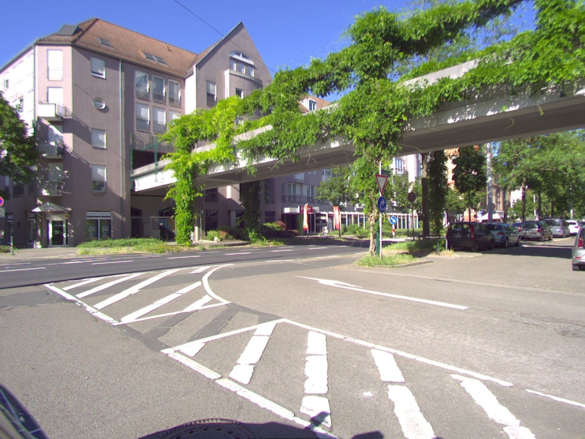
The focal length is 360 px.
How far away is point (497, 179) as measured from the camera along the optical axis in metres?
36.5

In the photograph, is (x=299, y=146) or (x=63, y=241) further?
(x=63, y=241)

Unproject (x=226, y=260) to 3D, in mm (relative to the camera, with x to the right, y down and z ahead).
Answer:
(-2722, 1651, 15182)

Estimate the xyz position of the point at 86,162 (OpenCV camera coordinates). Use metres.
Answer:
(-16.19, -4.33, 28.77)

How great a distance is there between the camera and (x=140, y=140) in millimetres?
31719

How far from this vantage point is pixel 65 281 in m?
9.67

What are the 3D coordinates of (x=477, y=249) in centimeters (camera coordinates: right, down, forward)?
(923, 144, 1818)

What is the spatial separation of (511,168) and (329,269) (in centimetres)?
3040

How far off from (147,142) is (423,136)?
2481cm

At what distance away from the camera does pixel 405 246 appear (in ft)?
60.1

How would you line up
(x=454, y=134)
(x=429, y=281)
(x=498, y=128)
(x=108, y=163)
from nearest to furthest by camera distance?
(x=429, y=281), (x=498, y=128), (x=454, y=134), (x=108, y=163)

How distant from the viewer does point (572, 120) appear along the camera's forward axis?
12.7m

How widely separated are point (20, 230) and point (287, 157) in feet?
83.3

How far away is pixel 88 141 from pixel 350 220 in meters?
32.2

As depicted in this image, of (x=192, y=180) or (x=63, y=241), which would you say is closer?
(x=192, y=180)

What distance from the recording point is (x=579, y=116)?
12.6 meters

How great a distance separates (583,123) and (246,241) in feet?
82.0

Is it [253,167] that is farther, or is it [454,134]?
[253,167]

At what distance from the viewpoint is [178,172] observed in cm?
2358

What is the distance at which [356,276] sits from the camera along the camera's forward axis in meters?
10.7

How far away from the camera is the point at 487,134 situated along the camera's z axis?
48.1 ft

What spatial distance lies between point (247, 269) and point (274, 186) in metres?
28.5

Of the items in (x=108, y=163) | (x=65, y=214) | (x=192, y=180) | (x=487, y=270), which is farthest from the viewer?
(x=108, y=163)
